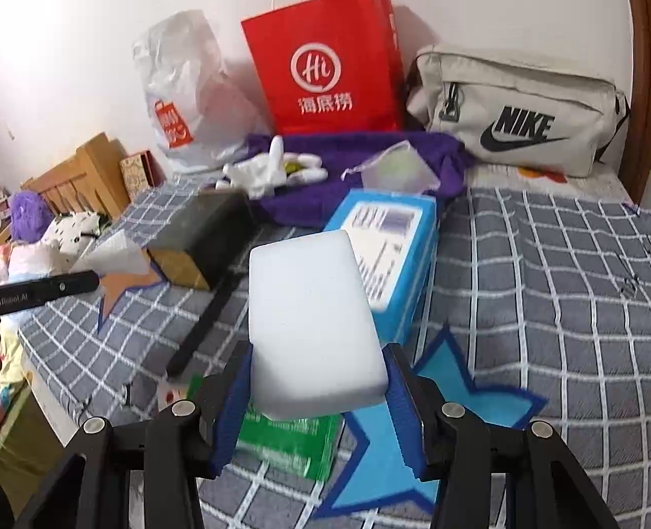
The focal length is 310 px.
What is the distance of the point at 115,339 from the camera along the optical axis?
0.982ft

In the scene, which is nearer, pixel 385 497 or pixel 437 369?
pixel 385 497

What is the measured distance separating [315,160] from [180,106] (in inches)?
10.67

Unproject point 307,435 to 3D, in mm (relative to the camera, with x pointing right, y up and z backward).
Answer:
(-12, -119, -194)

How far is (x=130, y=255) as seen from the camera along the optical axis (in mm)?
249

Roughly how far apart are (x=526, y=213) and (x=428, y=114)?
0.22m

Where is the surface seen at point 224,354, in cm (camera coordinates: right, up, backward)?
(-9.1, -8.1, -26.3)

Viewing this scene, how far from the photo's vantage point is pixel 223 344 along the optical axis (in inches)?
10.70

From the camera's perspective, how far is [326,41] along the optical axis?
0.39 m

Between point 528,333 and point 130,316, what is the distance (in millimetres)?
413

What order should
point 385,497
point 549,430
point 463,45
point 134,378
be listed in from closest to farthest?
point 549,430
point 385,497
point 134,378
point 463,45

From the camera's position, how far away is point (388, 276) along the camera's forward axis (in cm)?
21.7

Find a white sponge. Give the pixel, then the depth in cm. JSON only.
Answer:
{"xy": [312, 315], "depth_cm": 11.0}

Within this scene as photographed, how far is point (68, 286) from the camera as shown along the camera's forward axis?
18.6 centimetres

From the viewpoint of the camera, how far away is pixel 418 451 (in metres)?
0.07

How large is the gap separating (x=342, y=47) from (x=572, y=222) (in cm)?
39.8

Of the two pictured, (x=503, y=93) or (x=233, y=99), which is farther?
(x=233, y=99)

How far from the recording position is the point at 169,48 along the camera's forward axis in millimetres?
381
